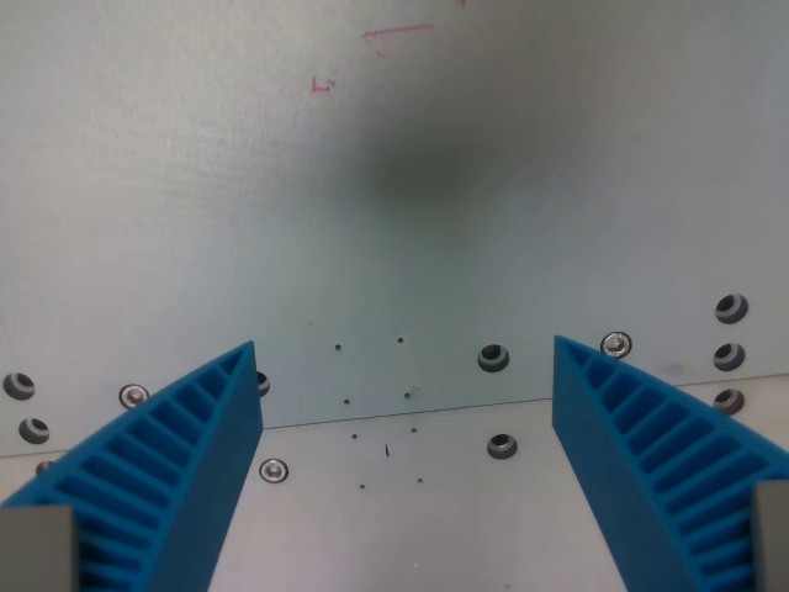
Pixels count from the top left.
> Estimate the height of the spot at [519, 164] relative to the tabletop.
0 millimeters.
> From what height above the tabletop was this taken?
385 millimeters.
